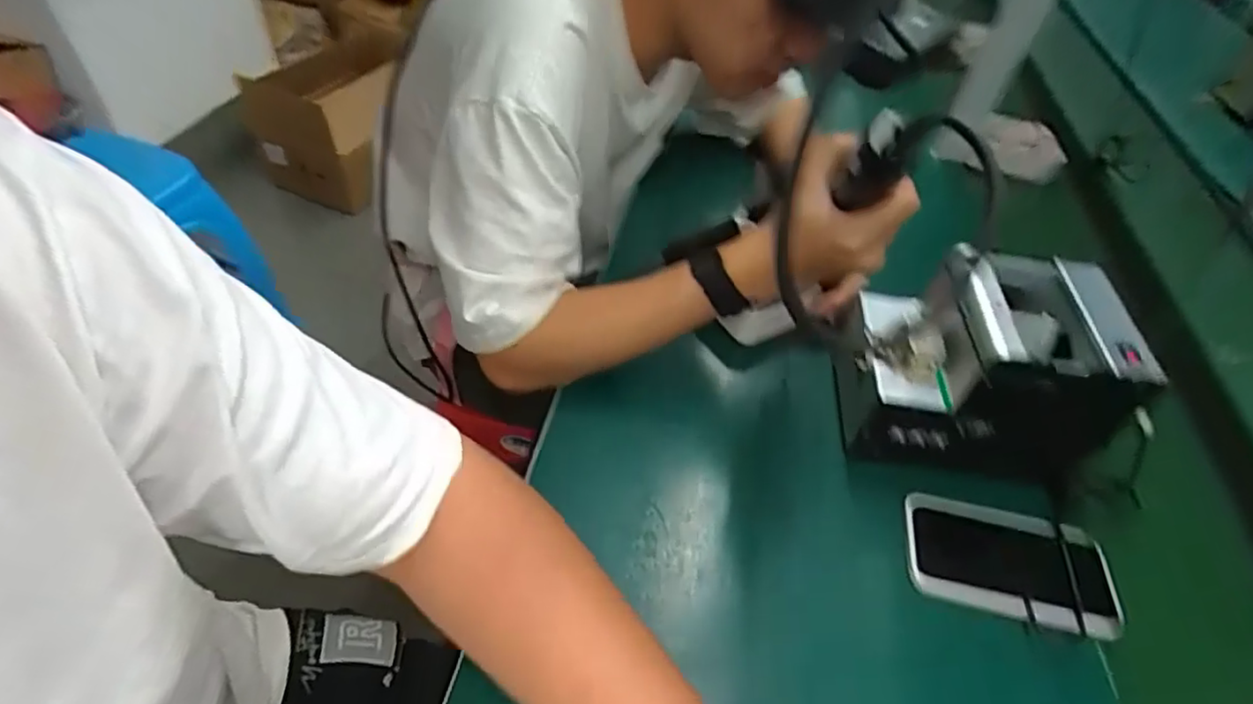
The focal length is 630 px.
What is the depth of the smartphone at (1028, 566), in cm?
48.5
